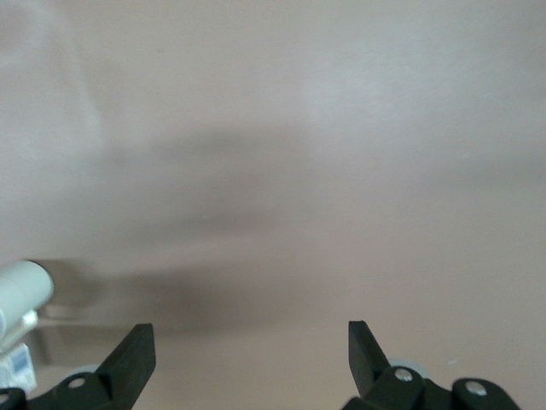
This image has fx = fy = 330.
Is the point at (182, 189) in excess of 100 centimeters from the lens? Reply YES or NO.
NO

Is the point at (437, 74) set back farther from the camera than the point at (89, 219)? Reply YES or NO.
NO

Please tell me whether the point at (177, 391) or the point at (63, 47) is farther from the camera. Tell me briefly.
The point at (177, 391) lies farther out.

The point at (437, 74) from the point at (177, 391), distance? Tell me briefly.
Just about 62.4 centimeters.

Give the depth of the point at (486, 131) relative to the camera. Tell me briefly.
41.8 centimeters or so.

